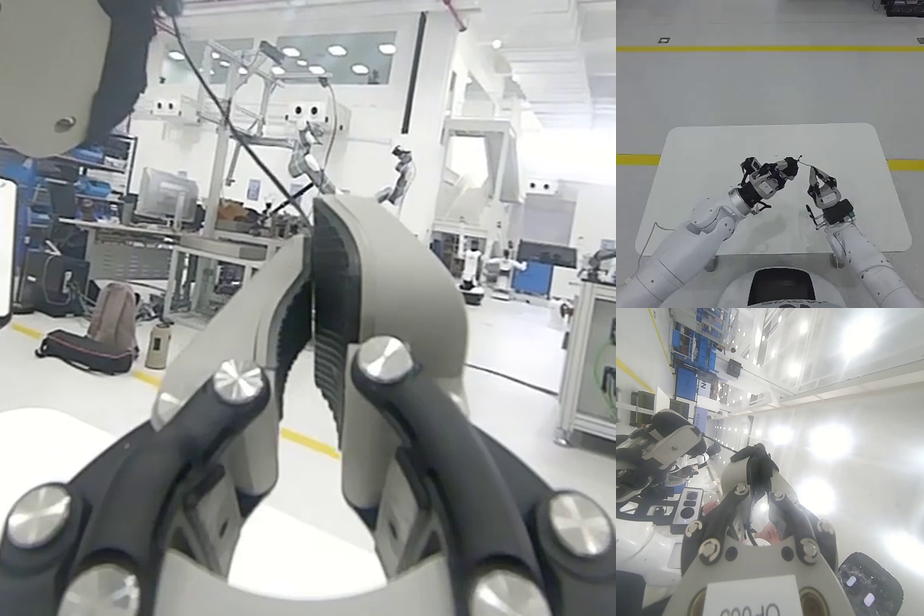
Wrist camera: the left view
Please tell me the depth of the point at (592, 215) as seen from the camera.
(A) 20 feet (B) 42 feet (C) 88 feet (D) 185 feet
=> (A) 20 feet
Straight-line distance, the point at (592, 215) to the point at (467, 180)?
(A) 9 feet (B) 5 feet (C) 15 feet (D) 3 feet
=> (B) 5 feet
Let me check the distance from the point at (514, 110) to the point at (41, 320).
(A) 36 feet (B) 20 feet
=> (B) 20 feet
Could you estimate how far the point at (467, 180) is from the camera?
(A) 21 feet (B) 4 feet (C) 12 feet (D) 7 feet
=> (A) 21 feet
